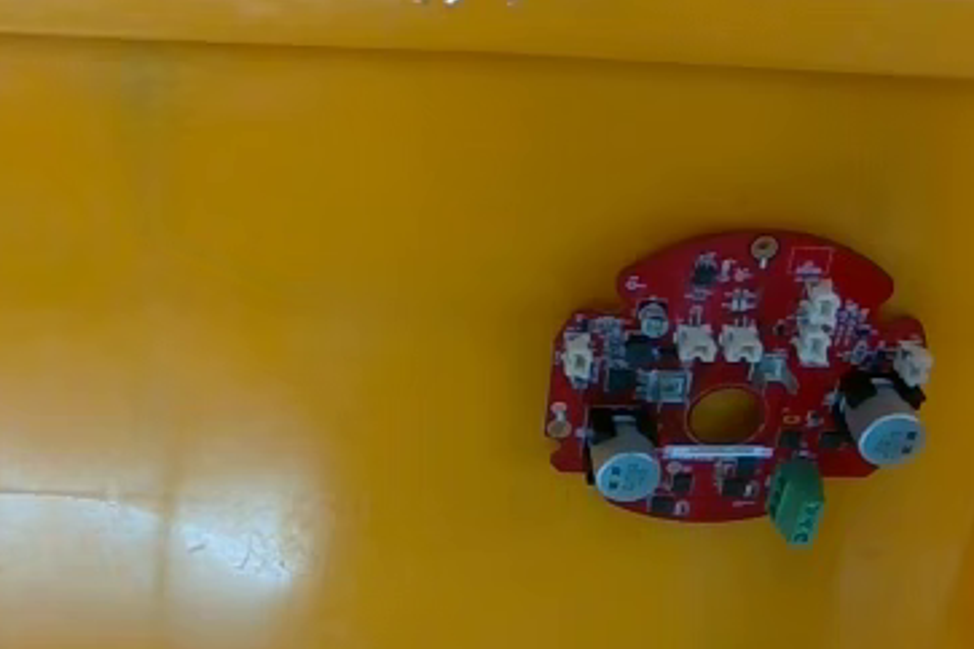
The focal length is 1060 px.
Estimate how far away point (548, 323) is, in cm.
26.5
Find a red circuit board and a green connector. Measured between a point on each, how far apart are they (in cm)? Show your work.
Red circuit board: at (637, 349), depth ~ 25.6 cm
Green connector: at (795, 505), depth ~ 26.8 cm
Offset across the image ~ 6.0 cm
Depth offset = 26.8 - 25.6 = 1.2 cm
Total distance = sqrt(offset across the image**2 + depth offset**2) = sqrt(6.0**2 + 1.2**2) = 6.1 cm
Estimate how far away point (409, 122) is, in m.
0.25
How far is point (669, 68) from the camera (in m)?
0.24
